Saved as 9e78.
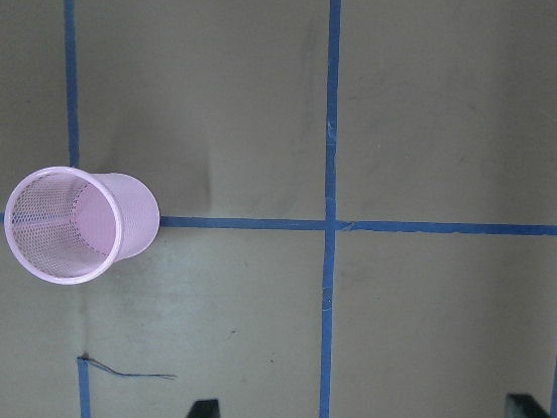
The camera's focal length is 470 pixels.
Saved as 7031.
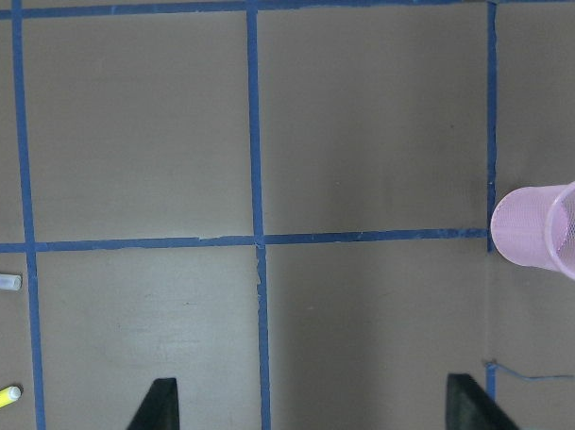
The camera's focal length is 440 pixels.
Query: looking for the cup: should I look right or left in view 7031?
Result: right
